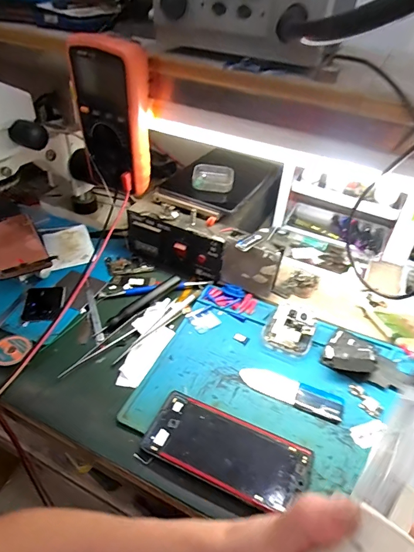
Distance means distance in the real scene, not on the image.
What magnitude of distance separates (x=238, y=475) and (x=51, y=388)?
0.754ft

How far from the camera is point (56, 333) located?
18.80 inches

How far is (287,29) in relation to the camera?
31.6cm

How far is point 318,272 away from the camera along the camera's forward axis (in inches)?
24.55

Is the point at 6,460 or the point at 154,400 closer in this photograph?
the point at 154,400

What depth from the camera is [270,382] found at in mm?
452

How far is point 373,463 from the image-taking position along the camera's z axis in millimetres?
210

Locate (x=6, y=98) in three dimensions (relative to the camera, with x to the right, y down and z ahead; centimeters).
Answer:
(-21.8, -19.4, 41.0)

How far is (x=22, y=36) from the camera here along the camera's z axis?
55.3cm

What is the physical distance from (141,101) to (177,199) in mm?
176

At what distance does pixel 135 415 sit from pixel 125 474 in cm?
5.7

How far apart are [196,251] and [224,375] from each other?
0.625ft

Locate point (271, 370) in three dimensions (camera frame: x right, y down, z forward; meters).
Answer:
(0.080, 0.117, 0.464)

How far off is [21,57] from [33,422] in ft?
2.419

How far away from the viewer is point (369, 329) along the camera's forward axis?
524mm

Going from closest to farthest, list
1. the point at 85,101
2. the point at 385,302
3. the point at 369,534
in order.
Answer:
1. the point at 369,534
2. the point at 85,101
3. the point at 385,302

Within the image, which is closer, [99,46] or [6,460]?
[99,46]

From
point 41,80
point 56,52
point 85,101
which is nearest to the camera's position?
point 85,101

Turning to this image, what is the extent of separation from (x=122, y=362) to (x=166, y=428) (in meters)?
0.106

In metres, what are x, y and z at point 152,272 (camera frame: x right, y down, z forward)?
(-0.088, -0.006, 0.603)

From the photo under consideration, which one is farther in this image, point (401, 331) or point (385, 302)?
point (385, 302)

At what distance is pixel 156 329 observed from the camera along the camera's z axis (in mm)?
502

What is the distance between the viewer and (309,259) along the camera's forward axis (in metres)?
0.653
